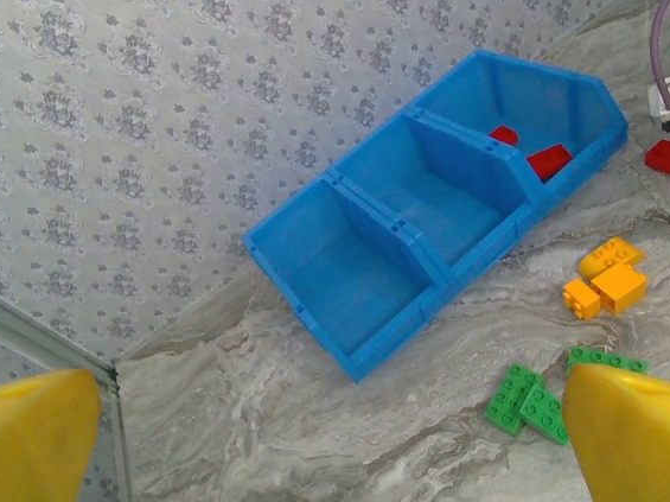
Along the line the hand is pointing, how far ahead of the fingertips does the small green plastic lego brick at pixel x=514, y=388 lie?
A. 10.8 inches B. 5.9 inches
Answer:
A.
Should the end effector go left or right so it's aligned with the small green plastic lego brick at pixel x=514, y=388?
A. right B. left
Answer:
A.
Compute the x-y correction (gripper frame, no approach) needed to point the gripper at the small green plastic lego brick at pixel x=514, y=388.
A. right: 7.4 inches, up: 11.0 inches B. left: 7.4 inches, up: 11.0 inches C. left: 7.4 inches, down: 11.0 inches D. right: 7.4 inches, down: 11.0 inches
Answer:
D.
